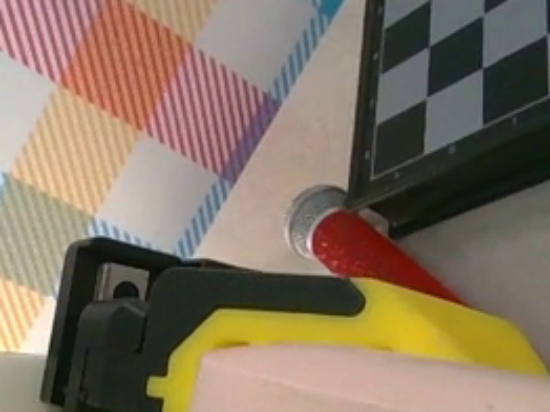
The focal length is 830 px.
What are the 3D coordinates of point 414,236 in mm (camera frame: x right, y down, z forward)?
(87, 20, 526)

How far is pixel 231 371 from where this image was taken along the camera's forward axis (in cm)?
8.1

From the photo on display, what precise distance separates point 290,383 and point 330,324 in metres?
0.05

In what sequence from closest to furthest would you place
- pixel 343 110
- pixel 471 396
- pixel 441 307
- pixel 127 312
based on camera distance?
1. pixel 471 396
2. pixel 441 307
3. pixel 127 312
4. pixel 343 110

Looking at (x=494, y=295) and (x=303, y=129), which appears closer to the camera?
(x=494, y=295)

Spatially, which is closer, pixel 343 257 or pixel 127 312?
pixel 127 312

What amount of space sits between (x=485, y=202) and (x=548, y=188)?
39 mm

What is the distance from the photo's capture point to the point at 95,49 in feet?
2.30

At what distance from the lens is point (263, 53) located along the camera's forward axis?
770 mm

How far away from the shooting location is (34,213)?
71.8cm

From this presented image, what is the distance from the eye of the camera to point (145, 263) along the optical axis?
167mm

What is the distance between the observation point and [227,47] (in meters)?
0.75

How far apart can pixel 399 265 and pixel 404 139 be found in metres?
0.08

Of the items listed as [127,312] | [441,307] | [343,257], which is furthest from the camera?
[343,257]

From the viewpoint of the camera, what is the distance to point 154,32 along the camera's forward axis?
28.30 inches

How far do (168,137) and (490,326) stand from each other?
649 millimetres

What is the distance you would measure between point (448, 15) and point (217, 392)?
480 mm

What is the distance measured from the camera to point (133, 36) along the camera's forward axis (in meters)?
0.71

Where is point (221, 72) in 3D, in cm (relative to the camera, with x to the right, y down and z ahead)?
(-4.9, -11.8, 75.8)

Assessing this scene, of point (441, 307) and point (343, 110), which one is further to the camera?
point (343, 110)

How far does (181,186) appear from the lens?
773mm

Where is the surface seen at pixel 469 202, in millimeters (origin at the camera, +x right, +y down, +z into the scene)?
(113, -1, 494)

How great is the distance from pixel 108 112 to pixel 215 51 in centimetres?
11.0
